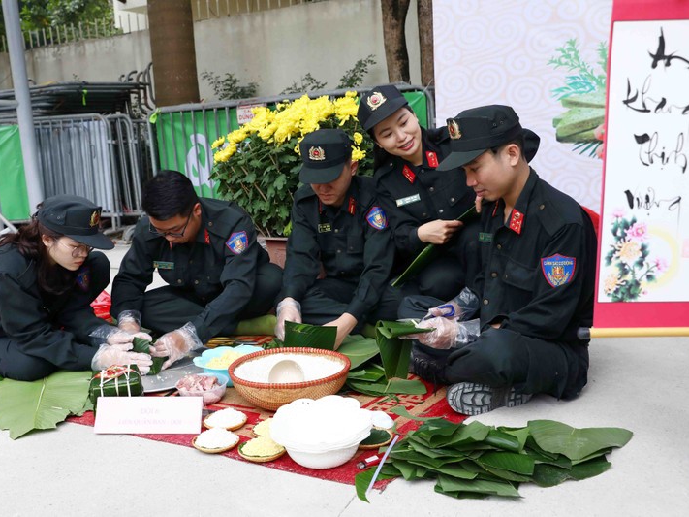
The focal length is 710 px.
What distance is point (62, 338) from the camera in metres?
3.24

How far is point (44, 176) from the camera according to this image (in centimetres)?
877

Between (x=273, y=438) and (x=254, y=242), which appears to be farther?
(x=254, y=242)

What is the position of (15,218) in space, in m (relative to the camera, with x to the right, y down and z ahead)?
(-3.86, -0.47, 8.26)

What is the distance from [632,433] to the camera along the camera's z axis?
2.51m

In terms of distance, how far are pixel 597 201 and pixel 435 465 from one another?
2924 millimetres

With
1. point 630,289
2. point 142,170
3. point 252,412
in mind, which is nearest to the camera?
point 630,289

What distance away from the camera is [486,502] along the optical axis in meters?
2.13

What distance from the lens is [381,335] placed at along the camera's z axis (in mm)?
2799

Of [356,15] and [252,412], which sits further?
[356,15]

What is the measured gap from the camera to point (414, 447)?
2342mm

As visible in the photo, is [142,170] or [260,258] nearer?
[260,258]

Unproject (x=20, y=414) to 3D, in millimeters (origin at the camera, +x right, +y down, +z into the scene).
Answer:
(-1333, 642, 2895)

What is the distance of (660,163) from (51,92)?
8194 mm

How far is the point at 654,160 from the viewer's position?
2.03 m

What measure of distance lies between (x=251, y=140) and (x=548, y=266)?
2.61m

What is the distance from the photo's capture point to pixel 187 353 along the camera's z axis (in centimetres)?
339

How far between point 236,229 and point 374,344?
96 cm

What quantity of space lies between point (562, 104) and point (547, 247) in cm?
218

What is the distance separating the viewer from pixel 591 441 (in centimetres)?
241

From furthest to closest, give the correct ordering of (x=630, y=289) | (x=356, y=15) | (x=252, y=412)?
(x=356, y=15) > (x=252, y=412) > (x=630, y=289)

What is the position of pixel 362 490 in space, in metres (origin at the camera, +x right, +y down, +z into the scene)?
(0.06, 0.70, 2.16)

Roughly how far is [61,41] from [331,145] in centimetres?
1390
